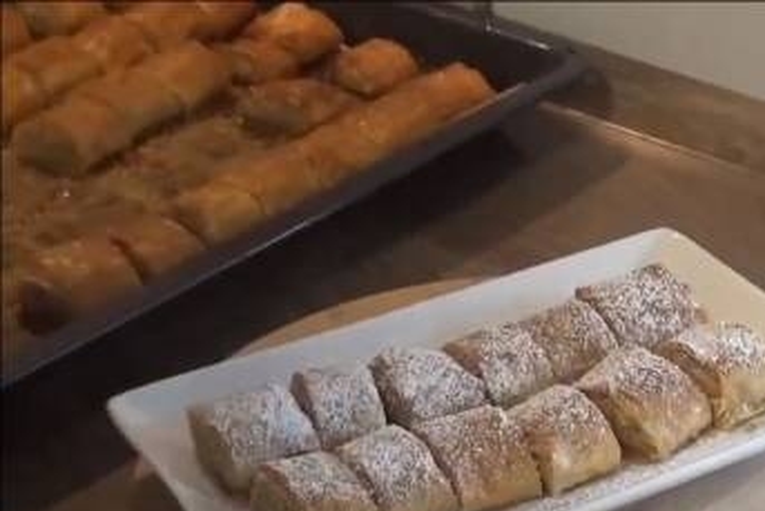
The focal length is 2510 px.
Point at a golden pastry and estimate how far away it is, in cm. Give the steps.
Location: (647, 400)
Edges: (594, 367), (699, 434)
Apparent size = sqrt((699 - 594)**2 + (434 - 367)**2) = 125 px
True size ~ 6.0 cm
Depth = focal length * true size / apparent size = 2510 * 6.0 / 125 = 120.5 cm
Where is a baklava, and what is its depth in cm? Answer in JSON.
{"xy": [730, 369], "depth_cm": 121.5}
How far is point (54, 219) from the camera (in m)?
1.480
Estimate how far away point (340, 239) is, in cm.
147.2
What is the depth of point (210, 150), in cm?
155.3
